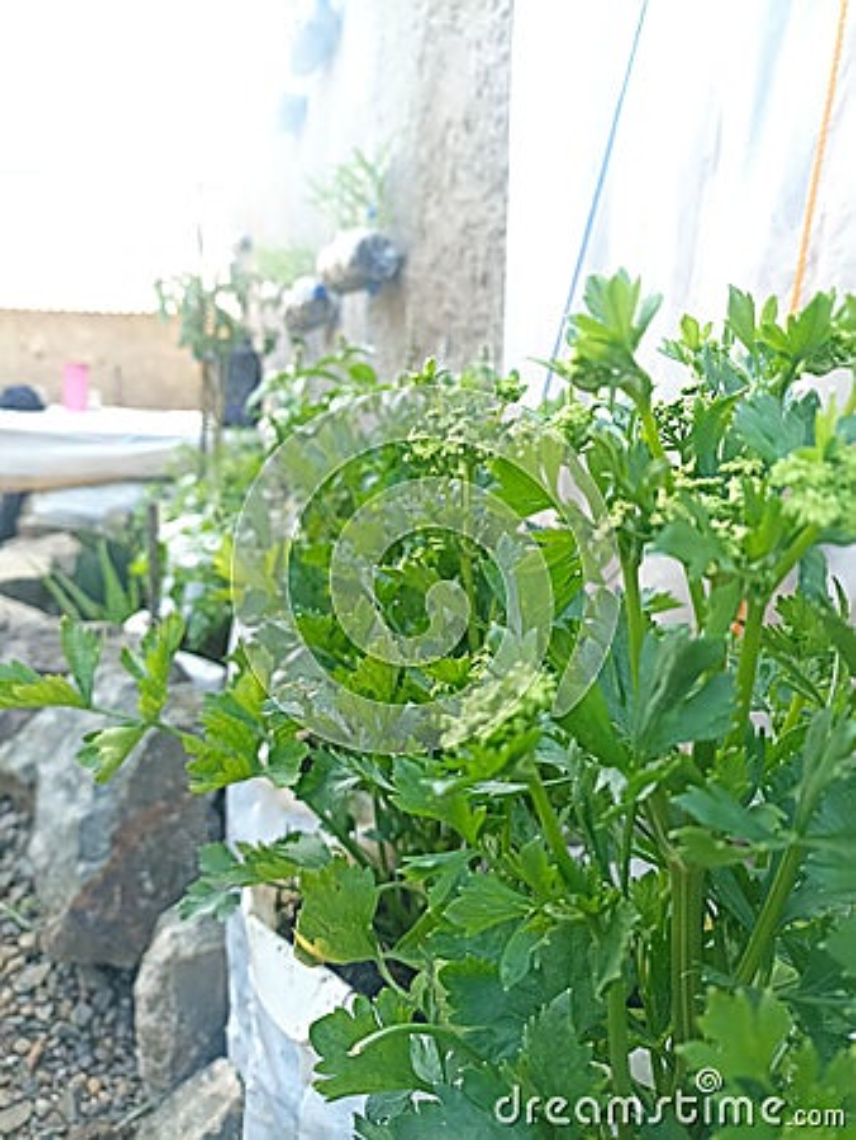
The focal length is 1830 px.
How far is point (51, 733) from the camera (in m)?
1.767
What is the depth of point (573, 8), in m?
1.270
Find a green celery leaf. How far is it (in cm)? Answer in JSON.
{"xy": [368, 1060], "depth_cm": 92.7}
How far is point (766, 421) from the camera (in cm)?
86.3
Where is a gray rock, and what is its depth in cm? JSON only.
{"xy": [112, 832], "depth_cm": 160.1}
